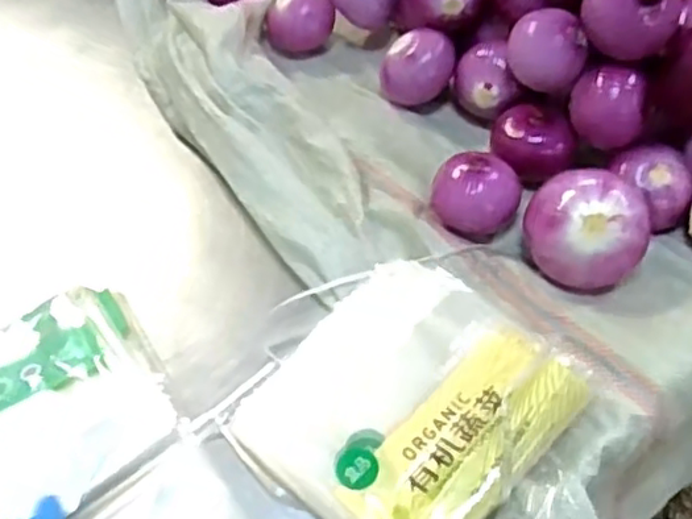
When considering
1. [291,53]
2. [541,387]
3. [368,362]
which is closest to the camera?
[541,387]

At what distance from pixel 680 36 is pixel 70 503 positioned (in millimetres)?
634

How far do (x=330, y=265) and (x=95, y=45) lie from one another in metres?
0.539

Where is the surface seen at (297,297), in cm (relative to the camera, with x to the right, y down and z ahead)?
(-4.3, 3.3, 69.5)

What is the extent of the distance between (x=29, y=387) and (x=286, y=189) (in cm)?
27.8

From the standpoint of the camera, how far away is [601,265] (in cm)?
64.7

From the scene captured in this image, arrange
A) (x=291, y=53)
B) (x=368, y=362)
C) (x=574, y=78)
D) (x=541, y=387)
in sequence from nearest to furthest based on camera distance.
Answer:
(x=541, y=387)
(x=368, y=362)
(x=574, y=78)
(x=291, y=53)

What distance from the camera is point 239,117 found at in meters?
0.767

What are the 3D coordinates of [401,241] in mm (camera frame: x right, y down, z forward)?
(51, -16, 718)

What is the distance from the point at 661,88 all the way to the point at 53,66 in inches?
28.96

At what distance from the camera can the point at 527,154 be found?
2.415 feet

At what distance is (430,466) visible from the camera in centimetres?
56.4

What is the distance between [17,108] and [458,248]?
585mm

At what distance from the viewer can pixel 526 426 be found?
0.558m

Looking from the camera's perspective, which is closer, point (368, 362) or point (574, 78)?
point (368, 362)

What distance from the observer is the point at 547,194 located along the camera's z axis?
26.32 inches

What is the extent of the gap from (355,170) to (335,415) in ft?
0.793

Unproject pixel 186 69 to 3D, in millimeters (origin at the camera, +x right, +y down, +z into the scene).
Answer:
(-168, -201, 828)

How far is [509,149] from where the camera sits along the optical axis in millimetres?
749

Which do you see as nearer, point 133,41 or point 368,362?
point 368,362

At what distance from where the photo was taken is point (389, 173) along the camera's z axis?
2.542ft

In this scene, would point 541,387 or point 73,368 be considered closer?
point 541,387

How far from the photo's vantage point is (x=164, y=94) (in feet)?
2.780
